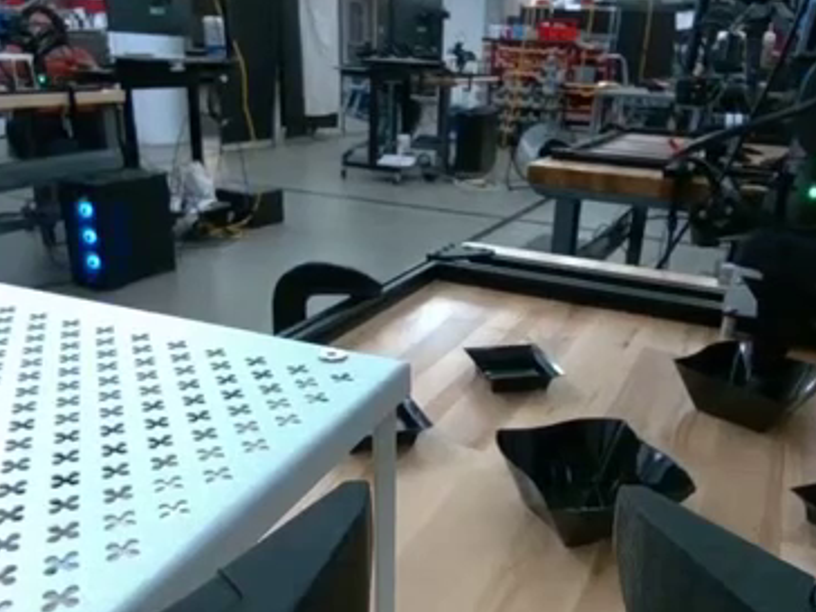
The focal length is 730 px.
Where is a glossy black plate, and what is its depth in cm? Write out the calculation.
Pixel: (747, 393)
Edges: (675, 360), (800, 403)
Size in the image = √((800 − 675)² + (403 − 360)²) = 132 px
Physical size ≈ 9.1 cm
Distance from the camera = focal length × physical size ÷ size in the image = 730 × 9.1 ÷ 132 = 50.3 cm
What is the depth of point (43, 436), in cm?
19.3
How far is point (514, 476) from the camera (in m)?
0.390
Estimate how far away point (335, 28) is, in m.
4.565
